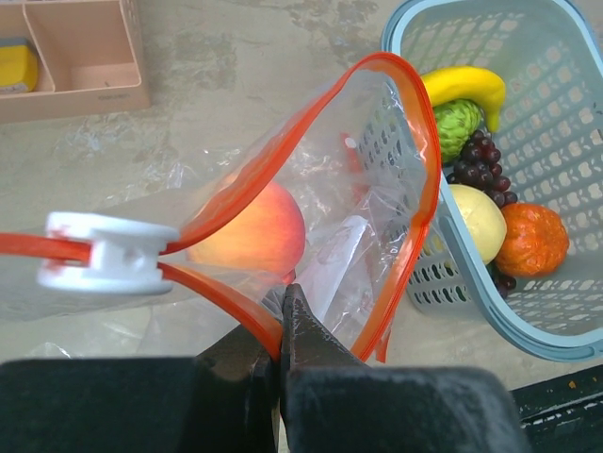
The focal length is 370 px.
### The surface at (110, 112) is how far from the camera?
40.8 centimetres

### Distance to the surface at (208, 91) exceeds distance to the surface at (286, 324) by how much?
33.5 centimetres

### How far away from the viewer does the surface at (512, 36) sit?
35.3 centimetres

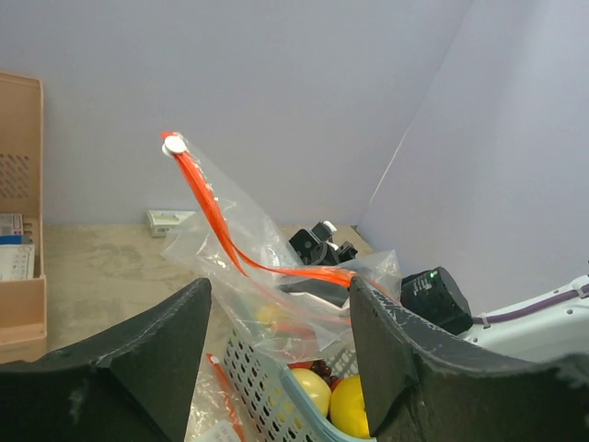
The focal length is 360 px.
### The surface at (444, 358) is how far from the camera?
6.6 centimetres

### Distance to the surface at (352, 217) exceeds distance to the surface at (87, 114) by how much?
53.7 centimetres

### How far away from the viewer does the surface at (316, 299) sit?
28.9 centimetres

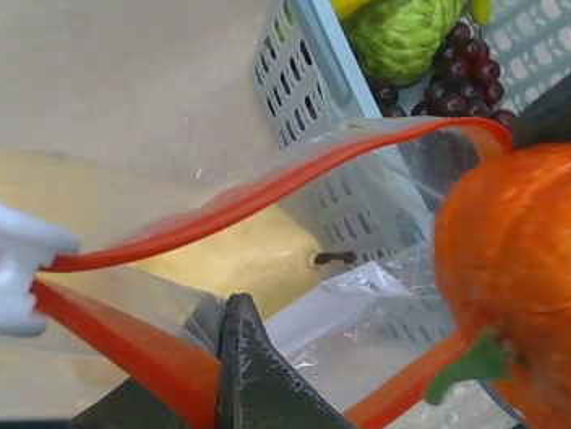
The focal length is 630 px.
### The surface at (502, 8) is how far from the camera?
40.5 centimetres

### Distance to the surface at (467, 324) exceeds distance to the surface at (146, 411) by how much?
7.1 centimetres

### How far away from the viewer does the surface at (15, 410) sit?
35.1 centimetres

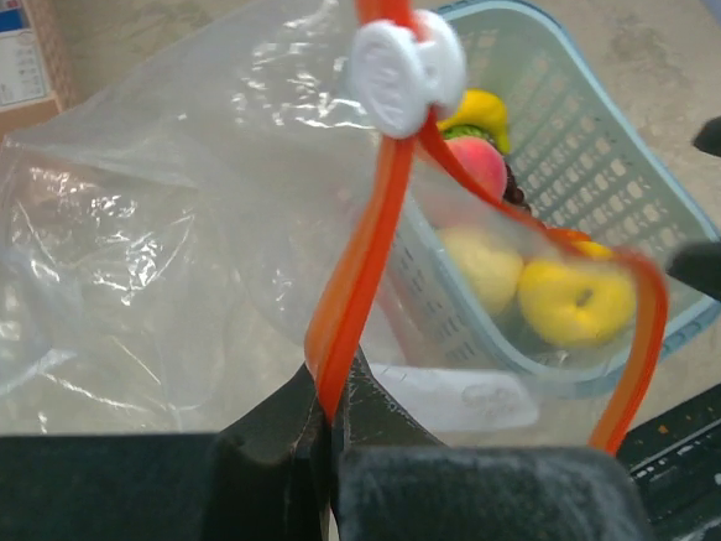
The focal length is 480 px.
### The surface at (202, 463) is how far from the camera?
3.3 centimetres

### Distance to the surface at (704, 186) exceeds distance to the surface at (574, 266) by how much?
22.7 centimetres

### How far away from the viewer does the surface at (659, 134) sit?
57.8 centimetres

